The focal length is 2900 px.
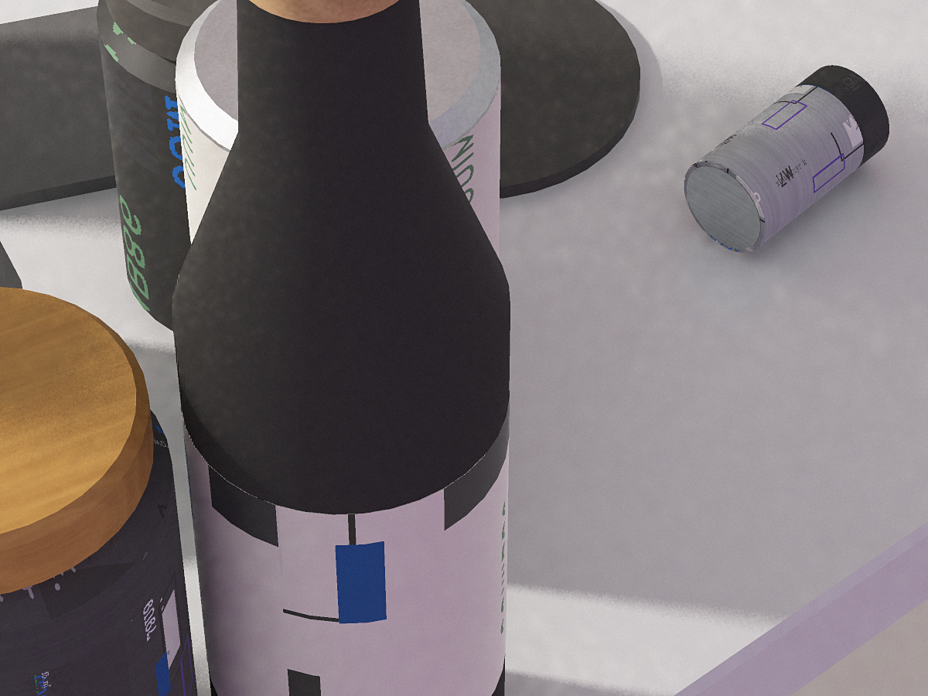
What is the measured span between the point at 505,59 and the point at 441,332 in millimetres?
282

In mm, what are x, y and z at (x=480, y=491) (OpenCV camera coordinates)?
(3, 26, 525)

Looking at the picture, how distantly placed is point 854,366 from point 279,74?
26.9cm

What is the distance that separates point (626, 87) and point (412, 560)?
10.33 inches

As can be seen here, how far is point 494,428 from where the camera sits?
0.520 meters

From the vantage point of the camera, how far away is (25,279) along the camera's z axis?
2.342ft

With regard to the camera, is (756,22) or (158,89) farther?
(756,22)

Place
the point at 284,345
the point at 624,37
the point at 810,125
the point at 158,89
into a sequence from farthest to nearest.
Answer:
the point at 624,37
the point at 810,125
the point at 158,89
the point at 284,345

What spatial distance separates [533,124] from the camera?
74.7 centimetres

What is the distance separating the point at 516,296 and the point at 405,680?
181 millimetres

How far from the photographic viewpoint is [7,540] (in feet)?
1.591

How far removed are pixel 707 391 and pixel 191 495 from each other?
0.603 feet

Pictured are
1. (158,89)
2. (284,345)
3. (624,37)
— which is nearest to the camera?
(284,345)

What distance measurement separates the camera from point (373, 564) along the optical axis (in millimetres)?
520

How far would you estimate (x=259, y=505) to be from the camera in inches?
20.22

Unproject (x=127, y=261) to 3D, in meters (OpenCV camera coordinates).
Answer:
(-0.081, -0.021, 0.698)

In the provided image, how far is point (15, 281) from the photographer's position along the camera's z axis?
2.137ft

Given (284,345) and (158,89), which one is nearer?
(284,345)

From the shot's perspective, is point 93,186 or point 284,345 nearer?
point 284,345

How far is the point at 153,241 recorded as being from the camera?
2.214ft

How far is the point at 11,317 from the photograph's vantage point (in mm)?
520

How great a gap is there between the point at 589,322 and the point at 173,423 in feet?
0.341

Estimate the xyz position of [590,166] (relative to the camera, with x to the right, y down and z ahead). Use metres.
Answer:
(0.032, -0.046, 0.742)
